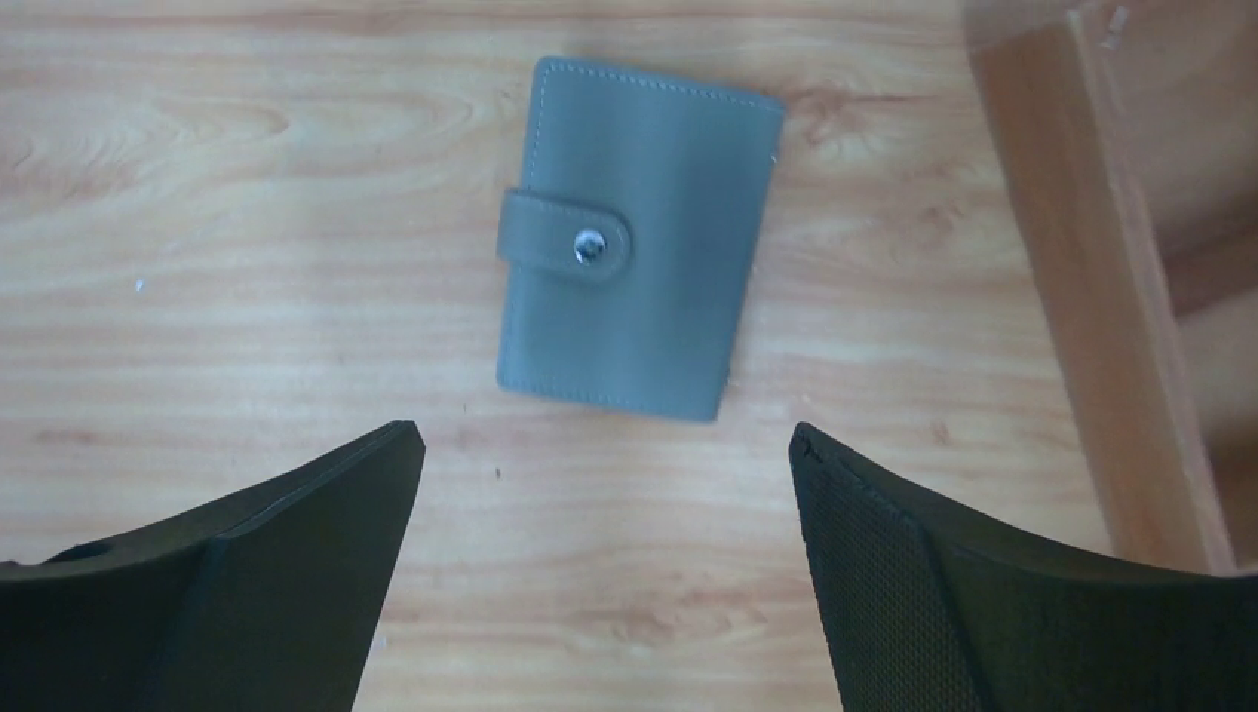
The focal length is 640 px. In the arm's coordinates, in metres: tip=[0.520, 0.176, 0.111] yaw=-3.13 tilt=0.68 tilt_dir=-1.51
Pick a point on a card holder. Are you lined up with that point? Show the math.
Card holder: at (635, 203)
Going straight down, the gripper lands at: (612, 376)
Error right in the picture ≈ 0.008 m
Error up in the picture ≈ 0.055 m
Picture right, in the arm's axes = (cos(yaw), sin(yaw)) = (cos(-3.13), sin(-3.13)) = (-1.000, -0.012)
Picture up, in the arm's axes = (-sin(yaw), cos(yaw)) = (0.012, -1.000)
Move = error right × picture right + error up × picture up = 0.008 × (-1.000, -0.012) + 0.055 × (0.012, -1.000) = (-0.007, -0.055) m
Goal = tip + move = (0.520, 0.176) + (-0.007, -0.055) = (0.513, 0.121) m
Length of the move = √((-0.007)² + (-0.055)²) = 0.055 m
Lined up (within 0.02 m)? 0.055 ≥ 0.02, so no
